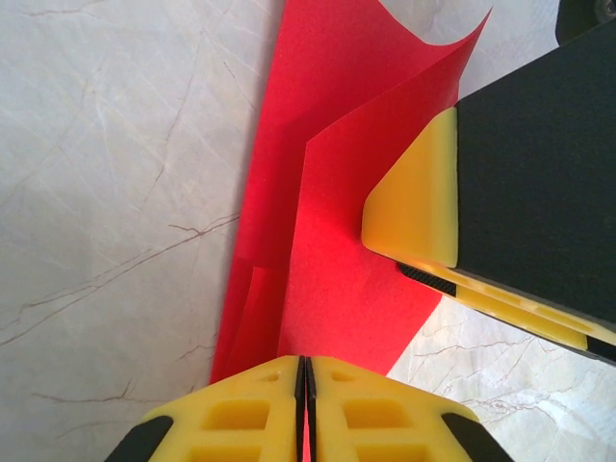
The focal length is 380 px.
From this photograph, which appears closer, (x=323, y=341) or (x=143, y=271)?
(x=143, y=271)

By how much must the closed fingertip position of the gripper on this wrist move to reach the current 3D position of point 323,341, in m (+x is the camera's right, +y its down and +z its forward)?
(0.006, -0.003, 0.020)

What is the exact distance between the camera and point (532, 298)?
62mm

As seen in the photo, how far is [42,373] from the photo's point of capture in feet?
0.239

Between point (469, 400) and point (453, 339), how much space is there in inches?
1.22

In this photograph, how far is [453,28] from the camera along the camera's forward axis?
162 millimetres

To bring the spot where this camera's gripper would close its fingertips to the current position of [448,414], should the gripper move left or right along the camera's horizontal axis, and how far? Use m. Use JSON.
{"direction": "right", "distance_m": 0.023}

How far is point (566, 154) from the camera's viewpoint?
0.061 metres

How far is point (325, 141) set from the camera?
114 mm

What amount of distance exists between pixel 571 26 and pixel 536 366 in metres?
0.166

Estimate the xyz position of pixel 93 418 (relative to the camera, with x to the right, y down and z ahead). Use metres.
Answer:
(-0.043, 0.039, 0.078)

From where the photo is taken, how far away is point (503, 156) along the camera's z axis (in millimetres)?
70

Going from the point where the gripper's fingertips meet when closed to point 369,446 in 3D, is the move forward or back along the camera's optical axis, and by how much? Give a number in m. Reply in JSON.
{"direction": "back", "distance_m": 0.036}

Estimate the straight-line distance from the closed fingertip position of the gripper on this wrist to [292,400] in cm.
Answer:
2.6

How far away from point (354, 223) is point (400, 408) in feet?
0.202

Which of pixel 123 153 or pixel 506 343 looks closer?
pixel 123 153

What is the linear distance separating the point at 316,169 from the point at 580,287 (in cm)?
7.2

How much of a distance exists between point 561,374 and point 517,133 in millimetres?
220

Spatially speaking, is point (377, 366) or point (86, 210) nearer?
point (86, 210)

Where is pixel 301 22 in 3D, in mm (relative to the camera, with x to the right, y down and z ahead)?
(0, -62, 112)

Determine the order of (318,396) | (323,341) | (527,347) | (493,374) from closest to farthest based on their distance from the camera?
(318,396)
(323,341)
(493,374)
(527,347)

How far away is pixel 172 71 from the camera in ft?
0.293

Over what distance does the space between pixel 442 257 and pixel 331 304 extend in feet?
0.149

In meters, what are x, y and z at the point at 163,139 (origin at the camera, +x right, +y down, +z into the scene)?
(-0.032, -0.022, 0.088)

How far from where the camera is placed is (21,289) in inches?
2.80

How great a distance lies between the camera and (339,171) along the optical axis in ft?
0.383

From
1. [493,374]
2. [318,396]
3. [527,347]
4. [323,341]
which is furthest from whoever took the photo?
[527,347]
